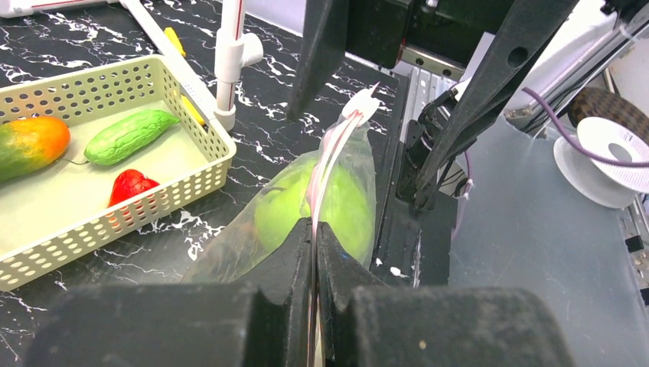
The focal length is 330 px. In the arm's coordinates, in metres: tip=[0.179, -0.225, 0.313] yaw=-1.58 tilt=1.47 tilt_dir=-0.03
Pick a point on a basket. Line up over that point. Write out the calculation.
Basket: pixel (57, 219)
Spot straight below the gripper: (245, 338)
Error right in the image: about -0.241 m
Error up in the image: about 0.118 m
Image right, in the arm's axes = (cos(yaw), sin(yaw)) = (cos(-1.58), sin(-1.58)) = (-0.009, -1.000)
Image up, in the arm's axes = (-sin(yaw), cos(yaw)) = (1.000, -0.009)
Move = error right * image right + error up * image up = -0.241 * (-0.009, -1.000) + 0.118 * (1.000, -0.009) = (0.120, 0.240) m
New position = tip + move = (0.179, -0.225) + (0.120, 0.240) = (0.299, 0.015) m
Distance to move = sqrt(0.120^2 + 0.240^2) = 0.268 m
Lined up before moving (within 0.02 m)? 0.268 >= 0.02, so no
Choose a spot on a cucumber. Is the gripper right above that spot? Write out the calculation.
Cucumber: pixel (129, 135)
Spot straight below the gripper: (245, 338)
Error right in the image: about -0.188 m
Error up in the image: about 0.232 m
Image right, in the arm's axes = (cos(yaw), sin(yaw)) = (cos(-1.58), sin(-1.58)) = (-0.009, -1.000)
Image up, in the arm's axes = (-sin(yaw), cos(yaw)) = (1.000, -0.009)
Move = error right * image right + error up * image up = -0.188 * (-0.009, -1.000) + 0.232 * (1.000, -0.009) = (0.234, 0.186) m
New position = tip + move = (0.179, -0.225) + (0.234, 0.186) = (0.413, -0.039) m
Distance to move = sqrt(0.234^2 + 0.186^2) = 0.299 m
Lined up (within 0.02 m)? 0.299 >= 0.02, so no
